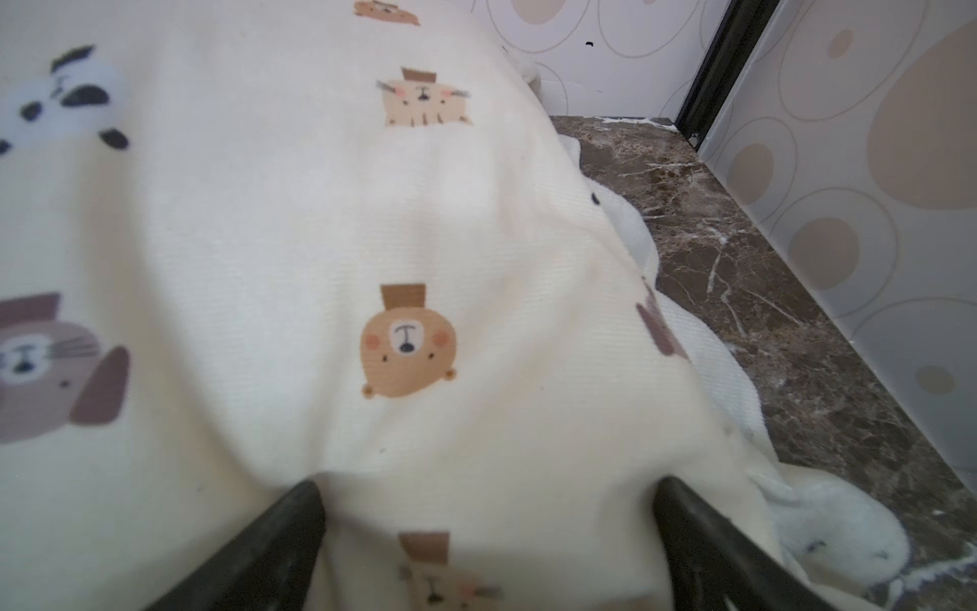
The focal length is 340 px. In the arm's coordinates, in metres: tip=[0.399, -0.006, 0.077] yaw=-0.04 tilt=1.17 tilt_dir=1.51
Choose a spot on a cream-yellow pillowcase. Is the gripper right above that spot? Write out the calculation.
Cream-yellow pillowcase: pixel (370, 226)
Spot straight below the gripper: (479, 538)
Error right in the picture ≈ -0.035 m
Error up in the picture ≈ 0.056 m
Picture right, in the arm's axes = (cos(yaw), sin(yaw)) = (cos(-0.04), sin(-0.04)) = (0.999, -0.040)
Picture up, in the arm's axes = (-sin(yaw), cos(yaw)) = (0.040, 0.999)
Move = error right × picture right + error up × picture up = -0.035 × (0.999, -0.040) + 0.056 × (0.040, 0.999) = (-0.033, 0.057) m
New position = tip + move = (0.399, -0.006) + (-0.033, 0.057) = (0.366, 0.051) m
Length of the move = √((-0.033)² + 0.057²) = 0.066 m
Lined up (within 0.02 m)? 0.066 ≥ 0.02, so no
